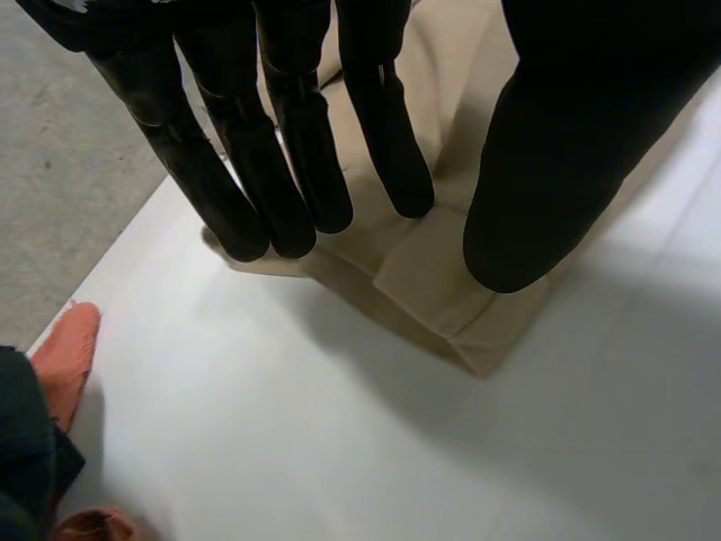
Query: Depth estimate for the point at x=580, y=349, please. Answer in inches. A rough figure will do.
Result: 5
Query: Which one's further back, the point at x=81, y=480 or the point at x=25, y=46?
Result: point at x=25, y=46
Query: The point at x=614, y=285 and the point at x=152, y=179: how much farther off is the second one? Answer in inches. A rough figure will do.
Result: 16
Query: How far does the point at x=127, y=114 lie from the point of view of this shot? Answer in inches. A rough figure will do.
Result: 20
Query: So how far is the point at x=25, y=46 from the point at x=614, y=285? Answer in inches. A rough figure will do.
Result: 22
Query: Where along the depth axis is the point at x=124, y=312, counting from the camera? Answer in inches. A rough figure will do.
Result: 13
